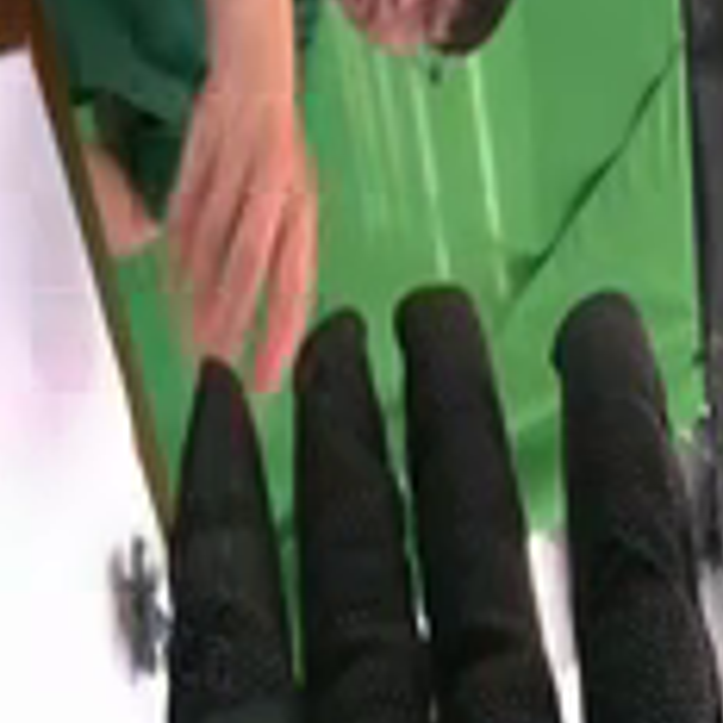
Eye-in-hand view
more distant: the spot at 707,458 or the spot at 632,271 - the spot at 707,458
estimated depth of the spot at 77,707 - 0.32 meters
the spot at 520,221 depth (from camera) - 1.20 meters
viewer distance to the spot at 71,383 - 0.40 meters
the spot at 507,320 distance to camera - 1.22 meters
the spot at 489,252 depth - 1.20 meters
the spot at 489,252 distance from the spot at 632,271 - 0.27 meters
